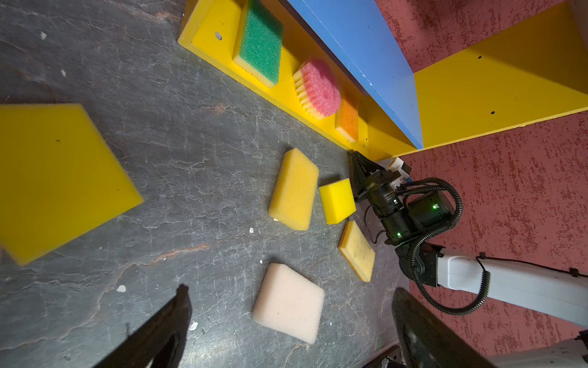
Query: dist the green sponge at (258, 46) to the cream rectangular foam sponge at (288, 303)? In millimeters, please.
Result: around 345 mm
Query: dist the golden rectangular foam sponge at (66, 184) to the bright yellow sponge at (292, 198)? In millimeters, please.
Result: around 238 mm
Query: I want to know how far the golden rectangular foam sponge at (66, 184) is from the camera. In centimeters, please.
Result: around 14.0 cm
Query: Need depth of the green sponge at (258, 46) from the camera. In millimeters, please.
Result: around 307 mm
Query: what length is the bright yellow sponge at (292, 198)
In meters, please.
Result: around 0.114 m
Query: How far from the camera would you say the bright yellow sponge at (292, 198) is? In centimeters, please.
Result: around 31.9 cm
